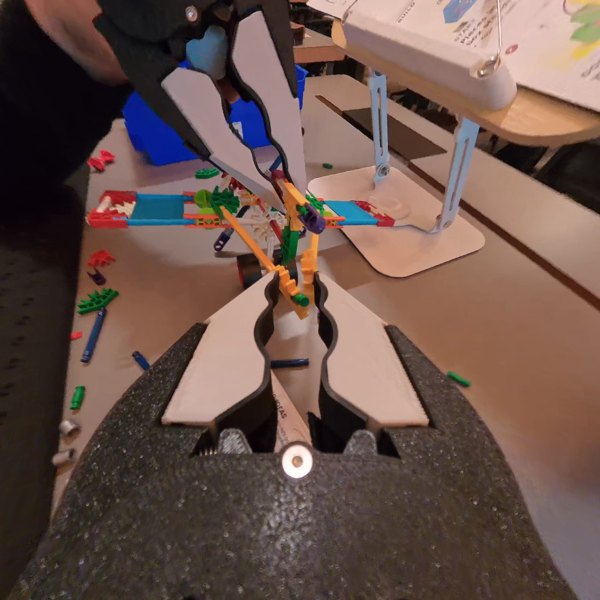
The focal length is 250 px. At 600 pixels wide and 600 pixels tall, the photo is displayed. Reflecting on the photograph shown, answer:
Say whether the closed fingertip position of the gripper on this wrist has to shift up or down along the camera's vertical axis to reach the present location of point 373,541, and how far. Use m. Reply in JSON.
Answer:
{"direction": "down", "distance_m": 0.055}

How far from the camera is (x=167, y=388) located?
7.0 cm

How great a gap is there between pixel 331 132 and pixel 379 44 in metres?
0.31

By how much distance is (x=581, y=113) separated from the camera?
0.14 m

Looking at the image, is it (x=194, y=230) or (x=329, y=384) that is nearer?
(x=329, y=384)

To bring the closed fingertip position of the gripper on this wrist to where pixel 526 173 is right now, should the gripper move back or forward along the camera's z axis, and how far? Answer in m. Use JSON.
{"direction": "forward", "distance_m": 1.474}

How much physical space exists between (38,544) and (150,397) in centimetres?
18.0

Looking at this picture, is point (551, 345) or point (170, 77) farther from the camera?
point (551, 345)

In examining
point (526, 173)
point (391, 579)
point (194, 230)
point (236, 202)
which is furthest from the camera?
point (526, 173)

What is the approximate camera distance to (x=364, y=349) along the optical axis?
83 mm

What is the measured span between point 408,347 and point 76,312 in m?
0.31

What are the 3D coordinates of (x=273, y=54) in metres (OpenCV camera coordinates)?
(-0.015, -0.138, 0.142)

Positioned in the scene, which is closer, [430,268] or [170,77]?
[170,77]

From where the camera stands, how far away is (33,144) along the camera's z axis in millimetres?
242

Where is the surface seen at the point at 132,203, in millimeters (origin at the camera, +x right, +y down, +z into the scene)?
(-134, -78, 203)

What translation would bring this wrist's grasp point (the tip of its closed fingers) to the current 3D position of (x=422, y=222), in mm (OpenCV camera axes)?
(164, -88, 184)

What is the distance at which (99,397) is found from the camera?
203 millimetres

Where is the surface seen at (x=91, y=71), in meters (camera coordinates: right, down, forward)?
(-0.166, -0.182, 0.200)

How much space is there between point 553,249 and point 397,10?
0.32 metres

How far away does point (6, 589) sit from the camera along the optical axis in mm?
131

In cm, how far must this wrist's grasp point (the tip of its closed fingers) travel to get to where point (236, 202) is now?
9.6

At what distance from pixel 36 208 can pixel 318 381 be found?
39.7 centimetres

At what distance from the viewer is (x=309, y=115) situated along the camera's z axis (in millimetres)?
571

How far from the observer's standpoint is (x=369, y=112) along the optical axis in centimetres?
59.1

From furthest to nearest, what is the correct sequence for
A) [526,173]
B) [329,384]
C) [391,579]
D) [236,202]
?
1. [526,173]
2. [236,202]
3. [329,384]
4. [391,579]

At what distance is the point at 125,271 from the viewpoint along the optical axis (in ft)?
0.93

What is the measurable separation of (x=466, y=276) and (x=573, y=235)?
191mm
